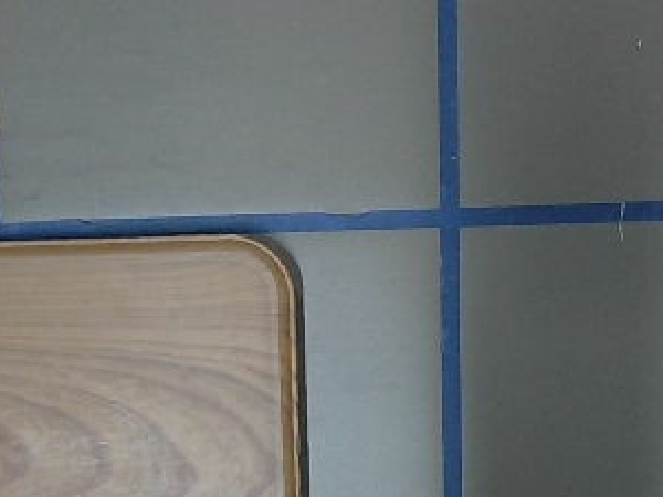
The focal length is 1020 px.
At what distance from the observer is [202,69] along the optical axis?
536 mm

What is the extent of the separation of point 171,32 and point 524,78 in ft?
0.598

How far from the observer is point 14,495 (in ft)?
1.793

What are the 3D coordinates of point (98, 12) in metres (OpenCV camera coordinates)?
(-0.120, -0.121, 0.537)

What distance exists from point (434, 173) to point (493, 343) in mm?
94

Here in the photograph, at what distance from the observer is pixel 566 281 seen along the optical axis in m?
0.531

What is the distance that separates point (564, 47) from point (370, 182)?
4.65 inches

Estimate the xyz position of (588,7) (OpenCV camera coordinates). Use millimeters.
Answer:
(129, -120, 526)

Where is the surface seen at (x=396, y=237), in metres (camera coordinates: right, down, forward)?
(0.034, -0.005, 0.534)

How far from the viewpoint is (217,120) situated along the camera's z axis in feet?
1.759

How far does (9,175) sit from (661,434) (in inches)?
14.51

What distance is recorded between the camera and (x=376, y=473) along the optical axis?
1.769 ft

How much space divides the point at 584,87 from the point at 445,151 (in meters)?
0.076

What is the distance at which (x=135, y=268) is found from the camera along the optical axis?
539 millimetres

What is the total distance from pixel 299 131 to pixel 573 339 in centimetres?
17.9

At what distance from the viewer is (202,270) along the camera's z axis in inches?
21.16

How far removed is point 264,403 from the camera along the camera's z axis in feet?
1.766

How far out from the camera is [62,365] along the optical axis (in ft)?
1.780
